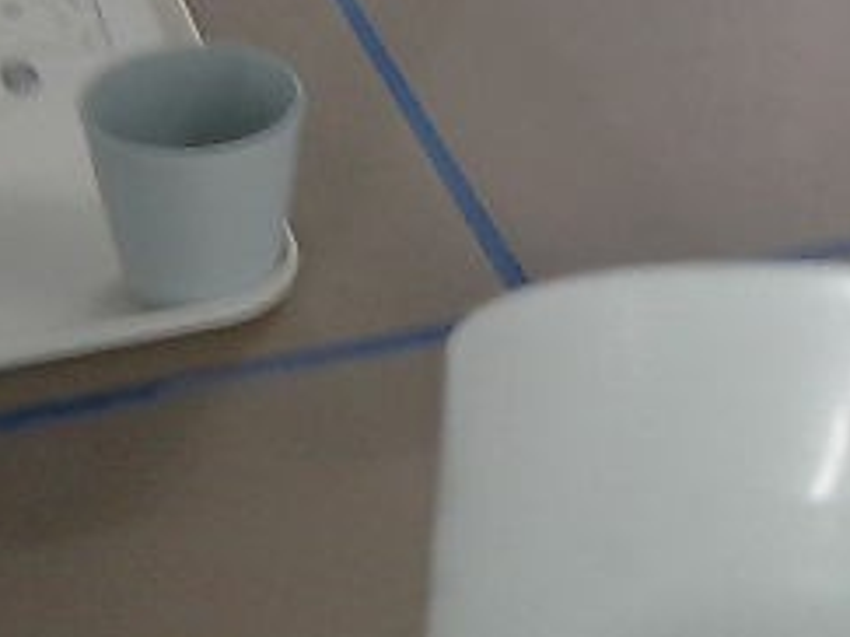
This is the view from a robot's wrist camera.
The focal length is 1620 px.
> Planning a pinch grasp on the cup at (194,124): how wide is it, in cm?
around 6.9 cm
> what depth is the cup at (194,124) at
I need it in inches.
around 24.2 in
